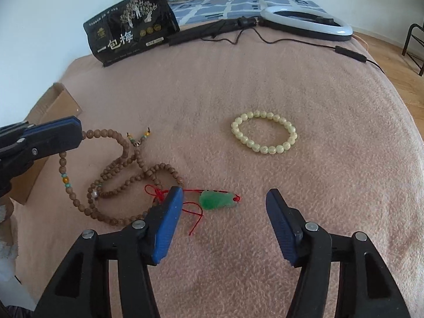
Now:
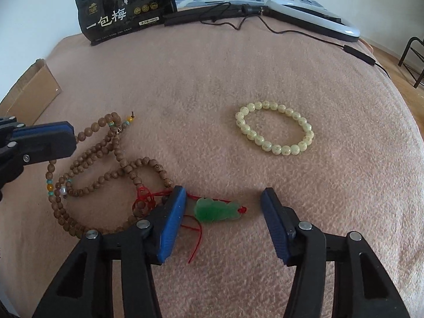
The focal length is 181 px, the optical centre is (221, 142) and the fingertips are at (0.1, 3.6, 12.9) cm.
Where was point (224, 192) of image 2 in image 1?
[222, 185]
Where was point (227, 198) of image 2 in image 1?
[225, 189]
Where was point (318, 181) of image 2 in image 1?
[300, 174]
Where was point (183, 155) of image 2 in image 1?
[191, 159]
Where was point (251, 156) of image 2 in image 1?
[244, 156]
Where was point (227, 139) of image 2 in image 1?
[225, 144]
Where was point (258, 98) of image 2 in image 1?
[251, 108]
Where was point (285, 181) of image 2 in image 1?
[273, 174]
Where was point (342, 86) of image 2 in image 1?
[329, 88]
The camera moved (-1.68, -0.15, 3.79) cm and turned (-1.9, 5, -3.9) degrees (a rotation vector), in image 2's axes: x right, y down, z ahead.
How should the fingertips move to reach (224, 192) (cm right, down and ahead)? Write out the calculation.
In image 1: (222, 185)
Lens distortion: small
With the camera's turn undone = (222, 185) rotated by (1.9, -5, 3.9) degrees = (204, 178)
Parallax in x = 204 - 224 = -20 px
Pixels from centre = 204 - 221 = -17 px
Depth = (focal length * move right - pixels from centre * move ahead) / parallax = (181 * (-1.68) - (-17) * 3.79) / (-20) = (-304.08 - (-64.43)) / (-20) = -239.65 / (-20) = 12.0 cm
Right of the camera = (x - centre x) * depth / focal length = (224 - 221) * 12.0 / 181 = 0.2 cm
Down from the camera = (y - centre y) * depth / focal length = (192 - 142) * 12.0 / 181 = 3.3 cm
Offset = (right, down, depth) - fingertips = (0.2, 3.3, 12.0) - (0.1, 3.6, 12.9) = (0.1, -0.3, -0.9) cm
Between the fingers? yes
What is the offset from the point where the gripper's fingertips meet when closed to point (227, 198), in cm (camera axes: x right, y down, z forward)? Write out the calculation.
In image 1: (225, 189)
Lens distortion: small
With the camera's turn undone = (225, 189) rotated by (1.9, -5, 3.9) degrees = (206, 182)
Parallax in x = 206 - 227 = -21 px
Pixels from centre = 206 - 221 = -15 px
Depth = (focal length * move right - pixels from centre * move ahead) / parallax = (181 * (-1.68) - (-15) * 3.79) / (-21) = (-304.08 - (-56.85)) / (-21) = -247.23 / (-21) = 11.8 cm
Right of the camera = (x - centre x) * depth / focal length = (227 - 221) * 11.8 / 181 = 0.4 cm
Down from the camera = (y - centre y) * depth / focal length = (198 - 142) * 11.8 / 181 = 3.7 cm
Offset = (right, down, depth) - fingertips = (0.4, 3.7, 11.8) - (0.1, 3.6, 12.9) = (0.3, 0.1, -1.1) cm
Between the fingers? yes
